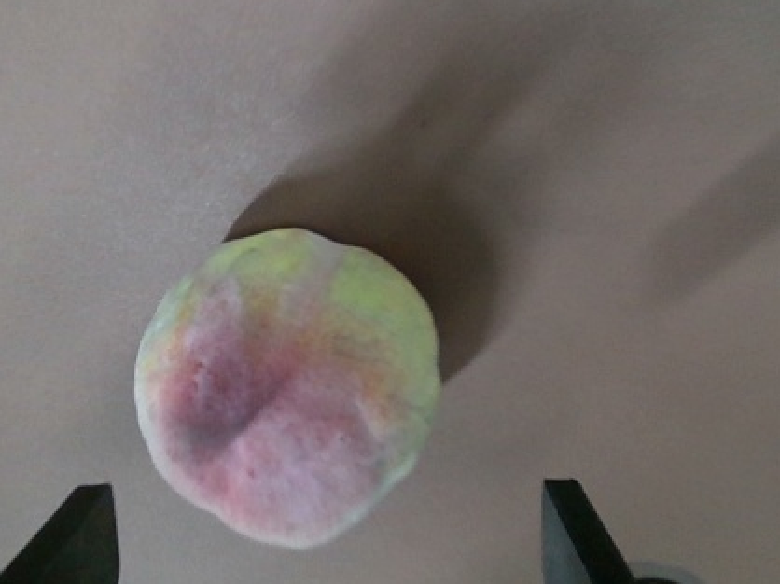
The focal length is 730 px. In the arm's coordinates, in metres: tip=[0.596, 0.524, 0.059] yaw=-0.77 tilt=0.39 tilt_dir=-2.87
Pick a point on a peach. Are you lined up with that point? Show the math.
Peach: pixel (288, 390)
Where the gripper would land: (330, 495)
Offset right in the image: about -0.009 m
Offset up in the image: about 0.026 m
Image right, in the arm's axes = (cos(yaw), sin(yaw)) = (cos(-0.77), sin(-0.77)) = (0.718, -0.696)
Image up, in the arm's axes = (-sin(yaw), cos(yaw)) = (0.696, 0.718)
Move = offset right * image right + offset up * image up = -0.009 * (0.718, -0.696) + 0.026 * (0.696, 0.718) = (0.012, 0.025) m
Target = tip + move = (0.596, 0.524) + (0.012, 0.025) = (0.608, 0.549) m
Length of the move = sqrt(0.012^2 + 0.025^2) = 0.028 m
Lined up (within 0.02 m)? 0.028 >= 0.02, so no
